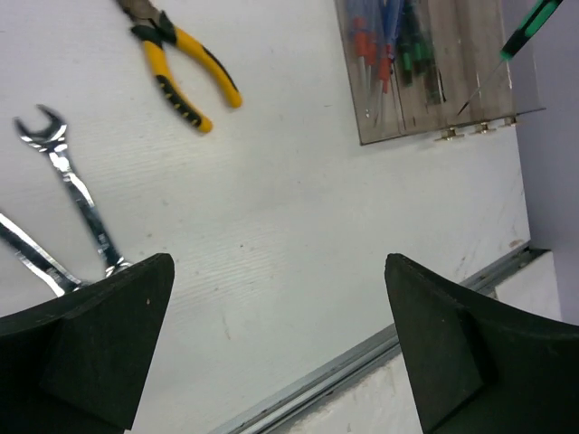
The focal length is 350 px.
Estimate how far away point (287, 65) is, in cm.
35.6
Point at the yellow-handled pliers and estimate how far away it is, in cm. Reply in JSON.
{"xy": [154, 27], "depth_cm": 27.9}
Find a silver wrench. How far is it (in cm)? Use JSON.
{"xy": [63, 284], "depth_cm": 25.5}
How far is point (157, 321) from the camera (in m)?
0.13
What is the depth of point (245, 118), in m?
0.33
